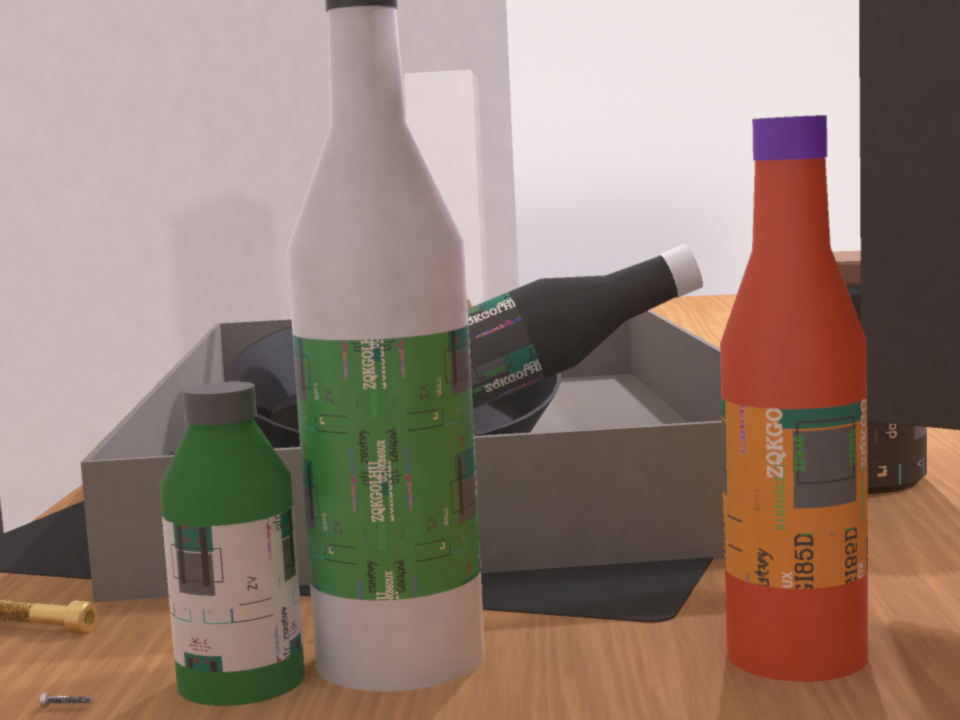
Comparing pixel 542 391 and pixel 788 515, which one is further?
pixel 542 391

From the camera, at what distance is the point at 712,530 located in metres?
0.732

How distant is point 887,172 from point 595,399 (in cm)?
55.1

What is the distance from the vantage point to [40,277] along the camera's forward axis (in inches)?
142.24

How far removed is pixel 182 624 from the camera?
570 millimetres

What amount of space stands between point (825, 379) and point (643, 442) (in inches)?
7.41

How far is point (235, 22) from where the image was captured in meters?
4.257

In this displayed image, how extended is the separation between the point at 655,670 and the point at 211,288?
374.6 centimetres

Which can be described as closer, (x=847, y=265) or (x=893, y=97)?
(x=893, y=97)

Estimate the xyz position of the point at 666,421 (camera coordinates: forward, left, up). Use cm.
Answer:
(109.1, -14.9, -4.9)

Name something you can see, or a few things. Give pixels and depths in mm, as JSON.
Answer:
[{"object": "bottle", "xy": [383, 386], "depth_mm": 555}]

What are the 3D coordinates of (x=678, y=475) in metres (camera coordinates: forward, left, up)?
(0.727, -0.106, -0.062)

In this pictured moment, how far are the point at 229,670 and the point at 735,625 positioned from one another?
214 millimetres

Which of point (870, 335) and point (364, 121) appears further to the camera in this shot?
point (870, 335)

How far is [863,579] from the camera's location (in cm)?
57.0

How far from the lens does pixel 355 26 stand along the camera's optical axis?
1.826 ft

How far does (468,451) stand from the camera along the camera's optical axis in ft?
1.916

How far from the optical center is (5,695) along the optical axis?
0.591m
